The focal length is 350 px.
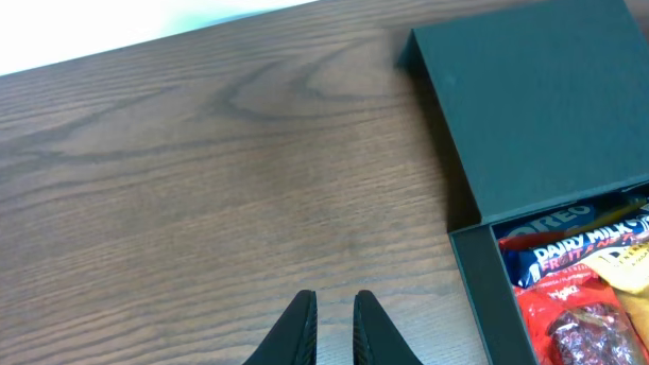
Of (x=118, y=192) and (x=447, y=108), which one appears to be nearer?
(x=447, y=108)

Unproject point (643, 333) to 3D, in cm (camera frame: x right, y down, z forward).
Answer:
(25.3, 12.0, 26.4)

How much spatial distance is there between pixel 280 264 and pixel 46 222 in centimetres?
23.6

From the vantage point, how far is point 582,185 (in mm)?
266

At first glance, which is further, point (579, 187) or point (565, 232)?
point (565, 232)

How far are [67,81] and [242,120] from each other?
19.8 centimetres

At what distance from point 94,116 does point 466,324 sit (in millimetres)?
434

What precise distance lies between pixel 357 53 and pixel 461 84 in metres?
0.14

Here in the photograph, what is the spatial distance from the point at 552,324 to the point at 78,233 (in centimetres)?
43.1

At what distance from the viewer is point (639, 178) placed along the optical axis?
268mm

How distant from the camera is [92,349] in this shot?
1.039 ft

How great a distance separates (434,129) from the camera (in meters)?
0.37

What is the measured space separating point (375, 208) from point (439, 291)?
0.10 meters

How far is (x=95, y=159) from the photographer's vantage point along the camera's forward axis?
1.173 ft

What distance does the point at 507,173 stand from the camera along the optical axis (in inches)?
10.60

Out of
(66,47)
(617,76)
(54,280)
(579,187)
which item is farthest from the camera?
(66,47)

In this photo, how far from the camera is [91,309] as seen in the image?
0.32 m

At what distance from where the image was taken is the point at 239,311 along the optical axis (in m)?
0.32

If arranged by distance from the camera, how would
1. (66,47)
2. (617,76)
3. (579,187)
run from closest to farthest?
(579,187)
(617,76)
(66,47)

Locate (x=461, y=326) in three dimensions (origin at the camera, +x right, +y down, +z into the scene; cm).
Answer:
(13.0, 13.7, 32.1)

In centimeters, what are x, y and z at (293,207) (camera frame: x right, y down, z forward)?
(-3.0, 2.5, 34.6)

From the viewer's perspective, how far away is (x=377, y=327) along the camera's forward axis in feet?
0.23

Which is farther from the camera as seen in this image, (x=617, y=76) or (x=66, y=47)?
(x=66, y=47)
